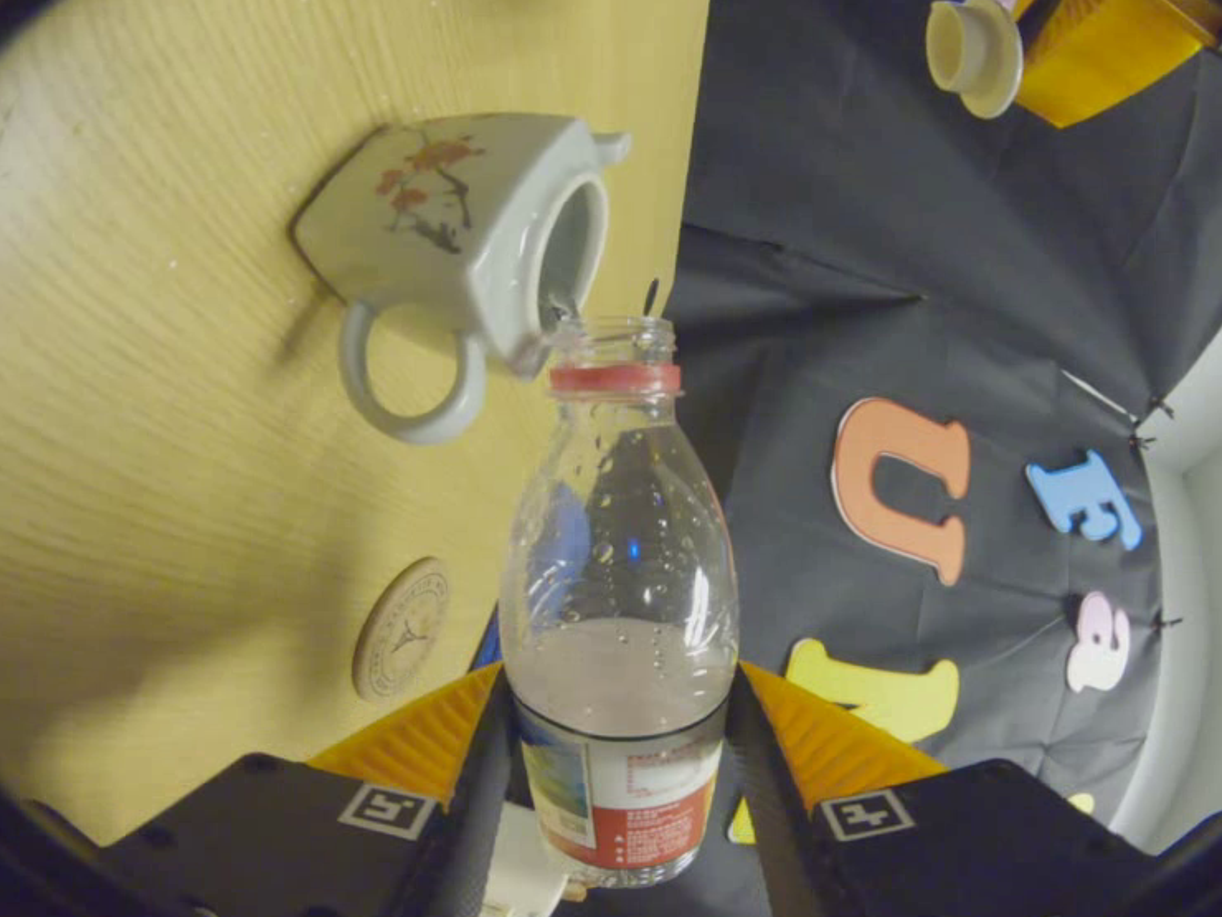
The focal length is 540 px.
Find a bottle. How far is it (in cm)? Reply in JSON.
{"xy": [616, 572], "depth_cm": 11.1}
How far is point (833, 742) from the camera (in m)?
0.097
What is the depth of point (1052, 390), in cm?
69.8
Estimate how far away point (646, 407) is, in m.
0.115
